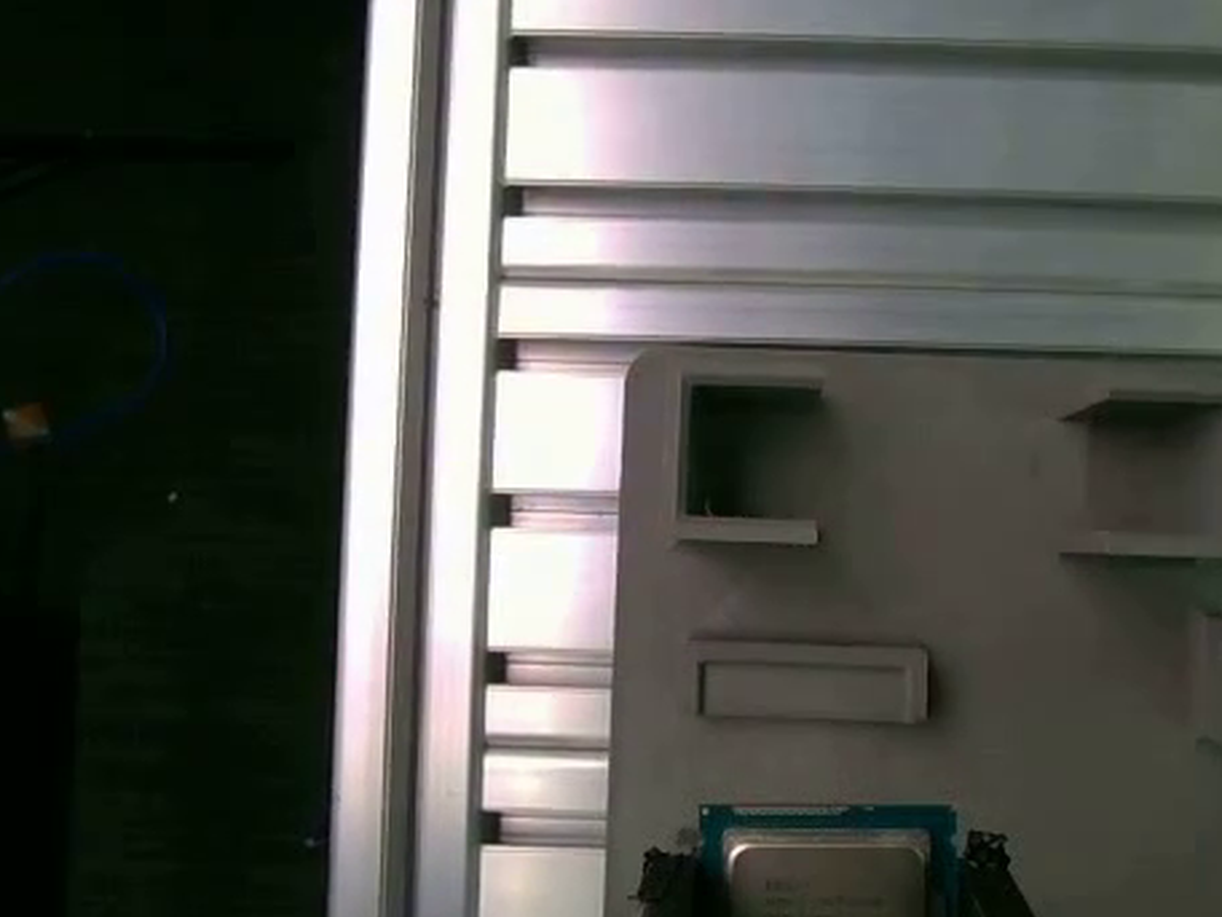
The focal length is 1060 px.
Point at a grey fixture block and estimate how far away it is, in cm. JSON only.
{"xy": [746, 679], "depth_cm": 25.1}
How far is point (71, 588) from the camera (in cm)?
111.2
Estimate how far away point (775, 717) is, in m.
0.252
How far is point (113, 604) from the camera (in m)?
1.111
